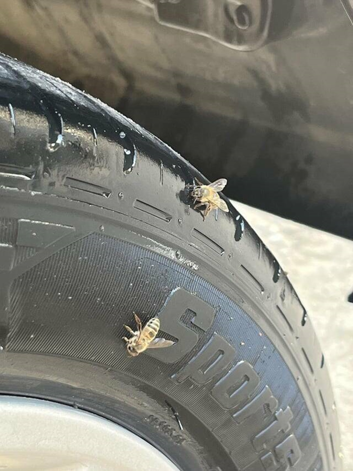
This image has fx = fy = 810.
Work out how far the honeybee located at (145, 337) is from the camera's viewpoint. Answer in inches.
9.2 in
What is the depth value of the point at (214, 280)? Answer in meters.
0.256 m
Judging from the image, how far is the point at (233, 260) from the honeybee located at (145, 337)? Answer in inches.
1.9 in
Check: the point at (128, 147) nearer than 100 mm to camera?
No
